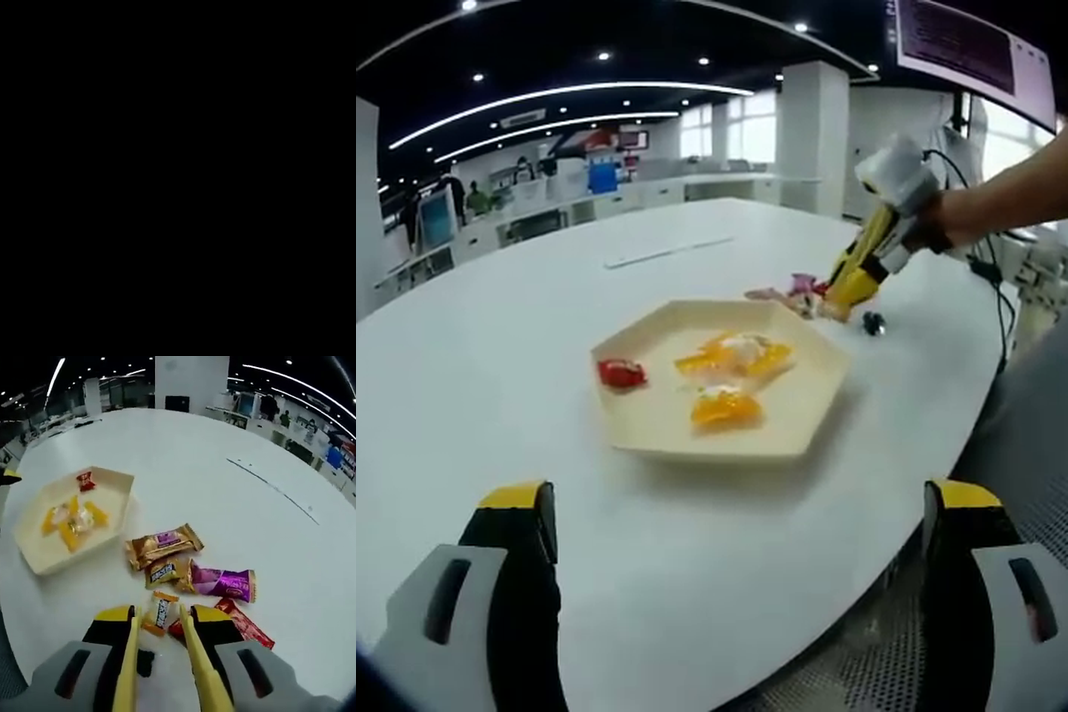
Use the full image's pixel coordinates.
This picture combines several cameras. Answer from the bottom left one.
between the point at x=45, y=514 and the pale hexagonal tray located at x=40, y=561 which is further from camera point at x=45, y=514
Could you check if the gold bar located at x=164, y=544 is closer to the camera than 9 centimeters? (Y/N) N
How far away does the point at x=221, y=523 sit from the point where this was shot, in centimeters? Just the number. 22.5
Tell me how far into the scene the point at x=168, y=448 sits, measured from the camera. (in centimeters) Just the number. 39.6
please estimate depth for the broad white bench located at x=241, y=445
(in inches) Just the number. 19.4
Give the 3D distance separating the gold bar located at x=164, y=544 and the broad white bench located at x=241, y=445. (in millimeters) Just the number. 543
